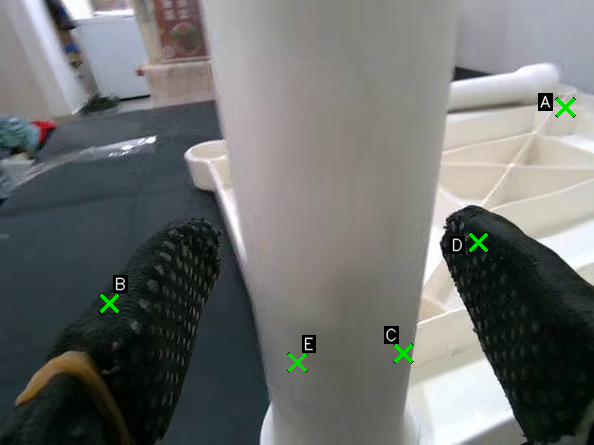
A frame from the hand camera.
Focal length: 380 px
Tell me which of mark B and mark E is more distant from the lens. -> Mark E
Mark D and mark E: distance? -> Around 5.2 cm
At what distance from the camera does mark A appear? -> Around 44.9 cm
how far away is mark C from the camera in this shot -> Around 9.9 cm
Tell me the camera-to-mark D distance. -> Around 8.3 cm
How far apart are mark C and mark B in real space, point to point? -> Around 7.4 cm
